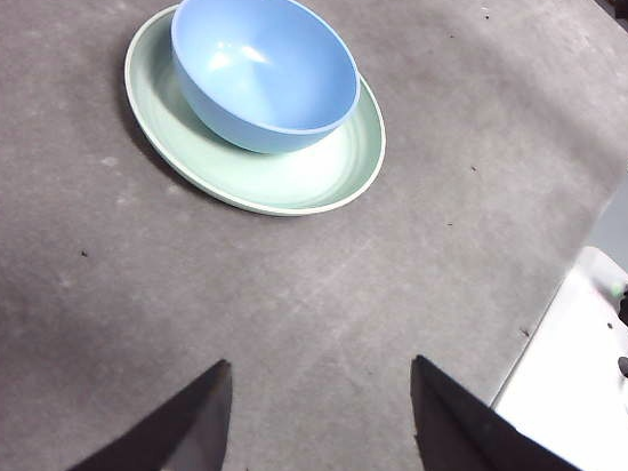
need the TCP aimed at the blue bowl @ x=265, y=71, camera frame up or down?
1: up 2: down
Answer: 1
Suppose you drive the end effector forward by 20 cm. Would you still come up short of the green plate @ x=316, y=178?
1: No 2: Yes
Answer: 2
What's the range from the camera to the blue bowl?
1: 92.7 cm 2: 42.2 cm
Answer: 2
Is the blue bowl leftward or rightward of the gripper?
1: right 2: left
Answer: 2
How much left-right adjustment before the fingers are lined up with the green plate? (in centimeters)
Answer: 0.6 cm left
